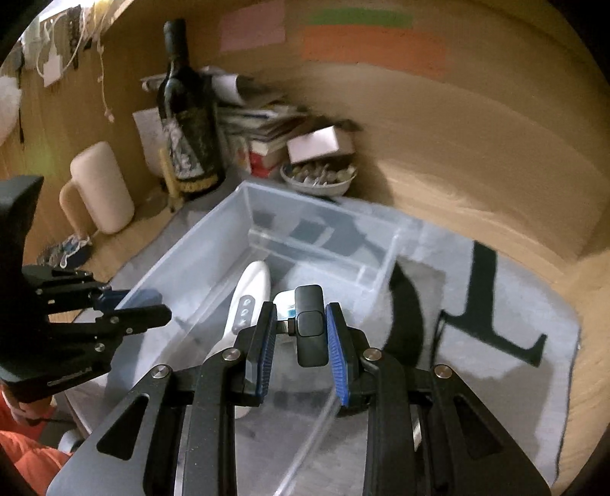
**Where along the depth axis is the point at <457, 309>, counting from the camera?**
I'd estimate 8.1 inches.

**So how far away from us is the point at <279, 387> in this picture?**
6.5 inches from the camera.

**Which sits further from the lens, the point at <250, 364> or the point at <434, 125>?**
The point at <434, 125> sits farther back.

